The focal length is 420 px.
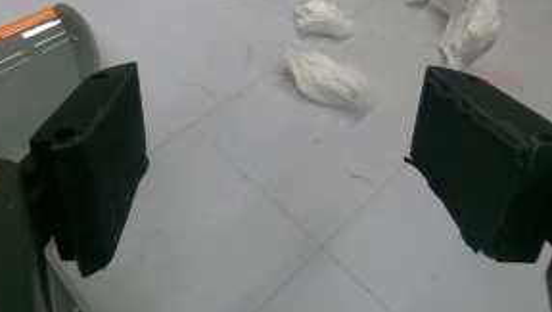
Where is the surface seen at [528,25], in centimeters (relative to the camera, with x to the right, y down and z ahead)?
(16.7, -8.7, 27.8)

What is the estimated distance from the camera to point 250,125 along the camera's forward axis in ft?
0.73

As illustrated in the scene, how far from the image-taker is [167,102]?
9.00 inches

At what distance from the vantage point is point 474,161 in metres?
0.09

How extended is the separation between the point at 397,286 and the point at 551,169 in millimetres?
115

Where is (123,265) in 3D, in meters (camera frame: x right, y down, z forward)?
(-0.066, 0.047, 0.178)

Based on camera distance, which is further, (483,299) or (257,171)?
(257,171)

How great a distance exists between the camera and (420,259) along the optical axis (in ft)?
0.61

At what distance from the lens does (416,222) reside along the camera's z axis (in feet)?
0.65

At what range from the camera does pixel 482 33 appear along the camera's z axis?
26.2cm

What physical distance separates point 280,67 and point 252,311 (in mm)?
139

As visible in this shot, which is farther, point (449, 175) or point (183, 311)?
point (183, 311)

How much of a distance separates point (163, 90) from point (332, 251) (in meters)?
0.13

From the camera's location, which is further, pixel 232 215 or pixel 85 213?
pixel 232 215

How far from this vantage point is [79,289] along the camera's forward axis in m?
0.17

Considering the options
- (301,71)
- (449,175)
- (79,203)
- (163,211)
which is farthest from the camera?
(301,71)

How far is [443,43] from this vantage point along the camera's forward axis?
0.864ft

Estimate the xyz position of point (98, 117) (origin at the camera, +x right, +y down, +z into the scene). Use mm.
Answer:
(-35, -8, 81)

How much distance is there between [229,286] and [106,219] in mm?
105

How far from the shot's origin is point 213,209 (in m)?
0.20

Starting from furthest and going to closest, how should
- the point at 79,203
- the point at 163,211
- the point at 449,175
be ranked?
the point at 163,211 → the point at 449,175 → the point at 79,203

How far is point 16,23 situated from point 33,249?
24.8 cm

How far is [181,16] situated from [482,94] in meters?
0.22
